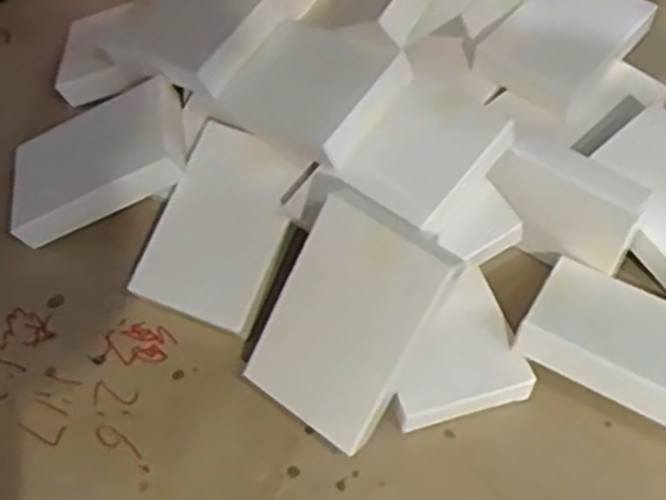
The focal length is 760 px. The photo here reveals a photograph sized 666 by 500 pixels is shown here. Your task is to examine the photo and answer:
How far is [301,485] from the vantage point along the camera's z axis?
1.245 ft

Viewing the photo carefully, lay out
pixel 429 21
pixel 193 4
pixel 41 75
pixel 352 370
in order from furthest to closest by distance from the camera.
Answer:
1. pixel 41 75
2. pixel 193 4
3. pixel 429 21
4. pixel 352 370

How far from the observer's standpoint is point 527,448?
39.2cm

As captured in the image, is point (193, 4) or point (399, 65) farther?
point (193, 4)

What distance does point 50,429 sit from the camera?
395 mm

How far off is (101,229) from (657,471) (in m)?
0.34

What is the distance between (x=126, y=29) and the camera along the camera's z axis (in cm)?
51.0

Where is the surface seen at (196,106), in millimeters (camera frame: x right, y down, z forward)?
(-85, -90, 475)

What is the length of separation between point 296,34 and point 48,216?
0.599 feet

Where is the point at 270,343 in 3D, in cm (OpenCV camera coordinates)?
(-3.2, 4.8, 39.0)

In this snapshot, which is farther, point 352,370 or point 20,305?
point 20,305

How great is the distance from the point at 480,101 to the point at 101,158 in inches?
9.32

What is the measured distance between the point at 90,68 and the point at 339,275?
0.26 m

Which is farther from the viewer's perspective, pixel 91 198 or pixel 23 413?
pixel 91 198

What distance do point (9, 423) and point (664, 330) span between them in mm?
347

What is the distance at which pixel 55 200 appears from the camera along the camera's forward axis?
44.7 centimetres

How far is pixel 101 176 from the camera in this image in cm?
44.2

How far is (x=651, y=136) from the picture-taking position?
44.4 centimetres

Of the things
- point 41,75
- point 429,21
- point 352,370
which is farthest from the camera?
point 41,75

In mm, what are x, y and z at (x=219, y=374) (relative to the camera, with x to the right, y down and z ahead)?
(-62, 68, 413)

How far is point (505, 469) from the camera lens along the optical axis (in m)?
0.39

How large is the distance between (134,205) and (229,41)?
0.378ft

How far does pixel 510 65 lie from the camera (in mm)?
489
